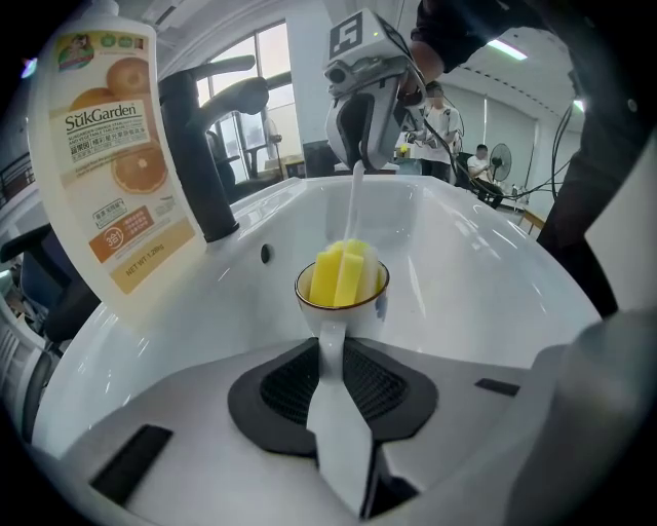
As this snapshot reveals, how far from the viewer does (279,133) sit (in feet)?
9.138

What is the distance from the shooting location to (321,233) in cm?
34.4

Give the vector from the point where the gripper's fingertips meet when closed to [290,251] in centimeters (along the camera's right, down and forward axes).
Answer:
(-6.9, -6.7, 11.4)

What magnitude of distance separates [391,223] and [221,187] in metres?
0.334

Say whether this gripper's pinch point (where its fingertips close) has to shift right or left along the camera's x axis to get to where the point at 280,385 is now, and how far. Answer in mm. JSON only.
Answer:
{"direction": "left", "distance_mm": 33}

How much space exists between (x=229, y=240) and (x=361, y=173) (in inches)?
6.19

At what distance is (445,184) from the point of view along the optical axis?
276 millimetres

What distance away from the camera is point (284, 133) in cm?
277.9

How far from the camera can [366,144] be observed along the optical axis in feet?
0.432

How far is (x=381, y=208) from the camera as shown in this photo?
341mm

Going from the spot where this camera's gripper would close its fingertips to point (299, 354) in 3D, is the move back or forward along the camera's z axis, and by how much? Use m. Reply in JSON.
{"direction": "back", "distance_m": 0.031}

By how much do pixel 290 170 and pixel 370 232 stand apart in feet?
11.178

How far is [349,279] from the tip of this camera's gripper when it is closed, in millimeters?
40

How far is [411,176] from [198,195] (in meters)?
0.466

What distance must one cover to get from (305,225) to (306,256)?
5.6 centimetres

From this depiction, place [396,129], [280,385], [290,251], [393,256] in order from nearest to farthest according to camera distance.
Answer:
[280,385]
[396,129]
[290,251]
[393,256]

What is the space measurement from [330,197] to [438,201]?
0.745ft

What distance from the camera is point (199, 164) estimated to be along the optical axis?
109 mm

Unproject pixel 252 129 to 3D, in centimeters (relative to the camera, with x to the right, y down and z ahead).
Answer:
(-183.9, -305.2, 271.6)

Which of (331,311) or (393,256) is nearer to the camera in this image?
(331,311)

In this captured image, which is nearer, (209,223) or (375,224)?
(209,223)

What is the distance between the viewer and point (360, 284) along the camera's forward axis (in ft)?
0.382

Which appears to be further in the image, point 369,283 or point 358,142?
point 358,142

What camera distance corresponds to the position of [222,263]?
12.2 centimetres

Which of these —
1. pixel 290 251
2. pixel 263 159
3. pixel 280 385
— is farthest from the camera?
pixel 263 159

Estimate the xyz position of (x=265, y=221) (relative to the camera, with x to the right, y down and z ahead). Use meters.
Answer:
(-0.081, -0.049, 0.179)

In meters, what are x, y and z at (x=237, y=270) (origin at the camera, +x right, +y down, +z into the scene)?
(-0.089, 0.010, 0.134)
